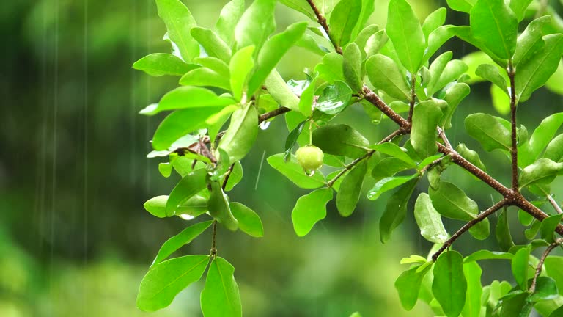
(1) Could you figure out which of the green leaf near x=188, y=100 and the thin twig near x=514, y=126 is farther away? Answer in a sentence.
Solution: Of the green leaf near x=188, y=100 and the thin twig near x=514, y=126, the one farther from the camera is the thin twig.
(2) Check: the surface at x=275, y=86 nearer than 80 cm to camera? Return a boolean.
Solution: true
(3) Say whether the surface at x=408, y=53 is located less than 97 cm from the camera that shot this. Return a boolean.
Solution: true
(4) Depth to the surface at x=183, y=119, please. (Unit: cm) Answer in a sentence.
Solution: The depth of the surface at x=183, y=119 is 44.8 cm.
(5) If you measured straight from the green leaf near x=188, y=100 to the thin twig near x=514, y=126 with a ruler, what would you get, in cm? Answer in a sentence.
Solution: A straight line from the green leaf near x=188, y=100 to the thin twig near x=514, y=126 would be 20.3 cm long.
